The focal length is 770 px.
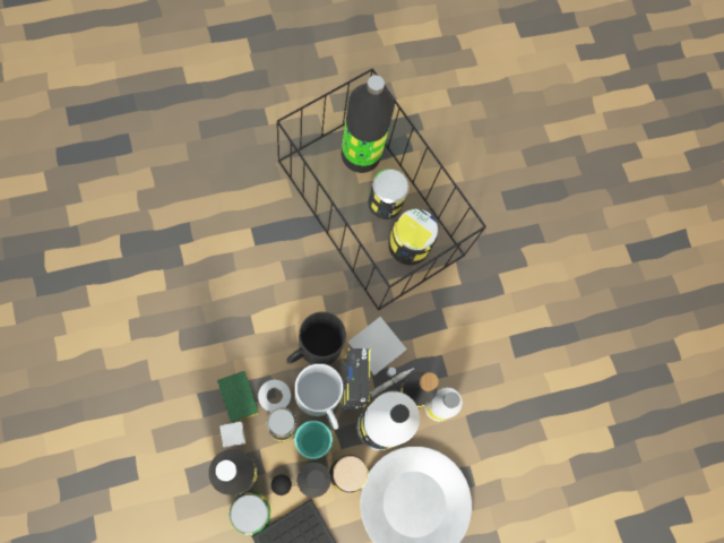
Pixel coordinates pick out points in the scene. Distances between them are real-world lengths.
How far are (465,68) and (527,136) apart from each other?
213 mm

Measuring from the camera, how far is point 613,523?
1.516 meters

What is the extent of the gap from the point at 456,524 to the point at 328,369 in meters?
0.386

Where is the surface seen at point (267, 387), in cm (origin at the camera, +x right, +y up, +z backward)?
(-18.6, -22.8, -150.9)

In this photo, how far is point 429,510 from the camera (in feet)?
4.881

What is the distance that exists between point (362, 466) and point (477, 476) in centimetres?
26.5

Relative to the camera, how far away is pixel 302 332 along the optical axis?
1534 millimetres

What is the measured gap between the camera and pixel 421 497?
1.493m

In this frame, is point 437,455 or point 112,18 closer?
point 437,455

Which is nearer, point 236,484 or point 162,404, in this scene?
point 236,484

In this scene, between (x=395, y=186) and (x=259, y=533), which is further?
(x=395, y=186)

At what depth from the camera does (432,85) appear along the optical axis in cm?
174.2

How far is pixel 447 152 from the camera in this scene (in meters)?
1.701

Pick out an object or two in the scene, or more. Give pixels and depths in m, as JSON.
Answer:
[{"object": "mug", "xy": [319, 391], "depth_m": 1.530}, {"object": "jar", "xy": [413, 236], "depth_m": 1.517}, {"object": "cube", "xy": [232, 434], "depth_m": 1.458}]

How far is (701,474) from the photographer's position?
5.111 feet

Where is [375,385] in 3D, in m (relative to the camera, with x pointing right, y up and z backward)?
(0.026, -0.229, -1.548)

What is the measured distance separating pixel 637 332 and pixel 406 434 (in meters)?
0.633

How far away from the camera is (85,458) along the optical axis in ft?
4.795
